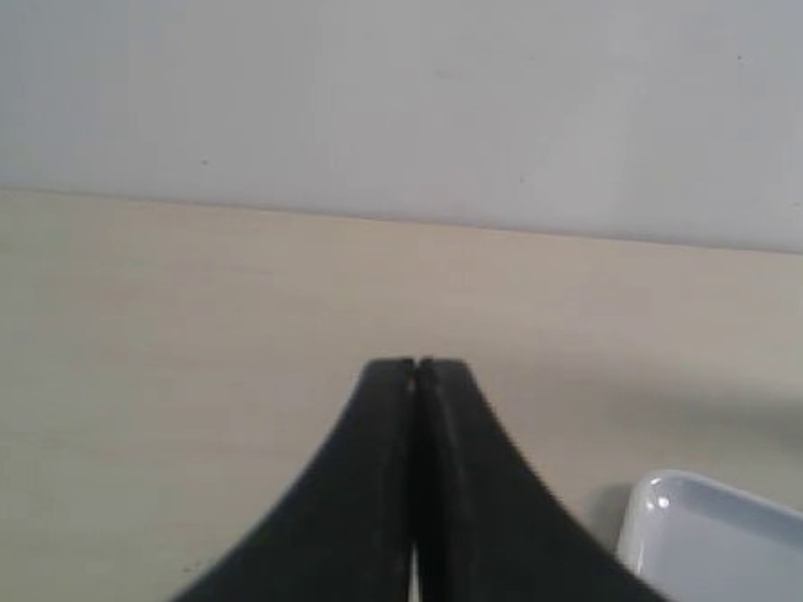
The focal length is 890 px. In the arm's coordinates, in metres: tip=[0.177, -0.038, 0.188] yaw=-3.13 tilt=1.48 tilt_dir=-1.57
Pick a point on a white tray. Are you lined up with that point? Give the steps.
White tray: at (782, 575)
Spot straight below the gripper: below the image
Gap right in the image ≈ 0.198 m
Gap up in the image ≈ 0.197 m
Image right, in the arm's axes = (cos(yaw), sin(yaw)) = (cos(-3.13), sin(-3.13)) = (-1.000, -0.012)
Image up, in the arm's axes = (-sin(yaw), cos(yaw)) = (0.012, -1.000)
Move = gap right × image right + gap up × image up = 0.198 × (-1.000, -0.012) + 0.197 × (0.012, -1.000) = (-0.196, -0.199) m
Goal = tip + move = (0.177, -0.038) + (-0.196, -0.199) = (-0.019, -0.237) m
Length of the move = √((-0.196)² + (-0.199)²) = 0.279 m
Lined up (within 0.02 m)? 0.279 ≥ 0.02, so no
